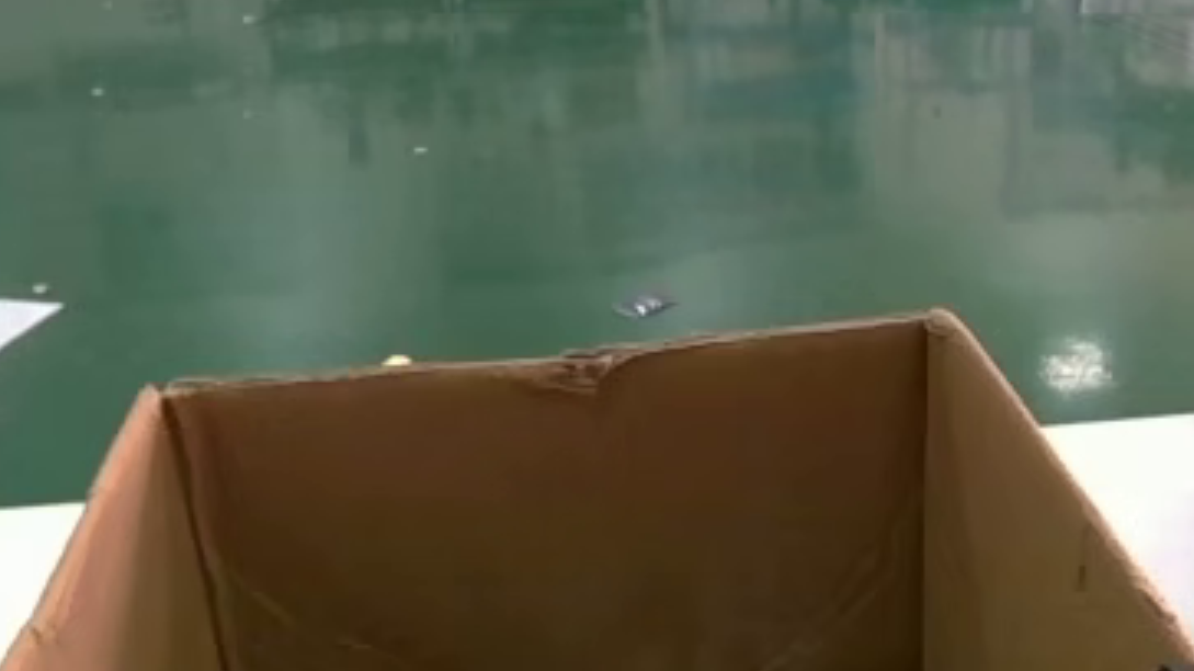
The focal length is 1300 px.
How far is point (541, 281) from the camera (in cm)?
268.2
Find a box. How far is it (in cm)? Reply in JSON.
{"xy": [472, 573], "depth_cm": 40.0}
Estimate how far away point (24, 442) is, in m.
2.231
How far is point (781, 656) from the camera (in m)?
0.419
